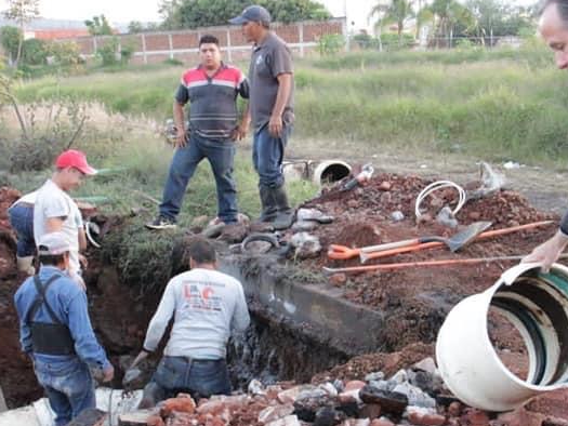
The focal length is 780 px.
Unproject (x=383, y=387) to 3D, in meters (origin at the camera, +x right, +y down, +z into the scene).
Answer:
(0.43, 0.76, 3.37)

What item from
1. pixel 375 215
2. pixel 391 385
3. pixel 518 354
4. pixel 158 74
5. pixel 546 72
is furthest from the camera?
pixel 158 74

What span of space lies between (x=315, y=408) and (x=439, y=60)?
70.8 ft

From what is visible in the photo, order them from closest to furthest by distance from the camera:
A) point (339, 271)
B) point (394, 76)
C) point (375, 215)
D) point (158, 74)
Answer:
point (339, 271) → point (375, 215) → point (394, 76) → point (158, 74)

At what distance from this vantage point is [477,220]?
623cm

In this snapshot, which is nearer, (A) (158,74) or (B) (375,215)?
(B) (375,215)

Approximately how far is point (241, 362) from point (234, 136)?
2066 millimetres

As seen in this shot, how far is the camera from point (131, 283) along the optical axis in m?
7.49

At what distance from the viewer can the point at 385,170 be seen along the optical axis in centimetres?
1123

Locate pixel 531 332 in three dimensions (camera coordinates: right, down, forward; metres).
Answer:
(1.07, 0.52, 3.29)

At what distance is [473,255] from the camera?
556cm

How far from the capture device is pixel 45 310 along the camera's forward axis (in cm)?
471

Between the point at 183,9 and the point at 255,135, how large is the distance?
40.9 meters

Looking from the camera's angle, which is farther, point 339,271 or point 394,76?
point 394,76

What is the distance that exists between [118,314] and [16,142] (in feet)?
23.4

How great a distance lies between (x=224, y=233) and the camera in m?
6.84

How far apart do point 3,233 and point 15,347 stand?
4.21 ft

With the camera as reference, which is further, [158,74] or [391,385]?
[158,74]

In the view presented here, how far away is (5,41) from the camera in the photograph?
38043mm

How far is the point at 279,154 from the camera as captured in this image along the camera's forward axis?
6818 mm

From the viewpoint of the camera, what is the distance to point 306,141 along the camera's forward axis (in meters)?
15.6

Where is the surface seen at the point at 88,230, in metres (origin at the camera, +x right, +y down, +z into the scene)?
(-1.88, 0.17, 7.70)

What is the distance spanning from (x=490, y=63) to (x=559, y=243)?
54.6 ft
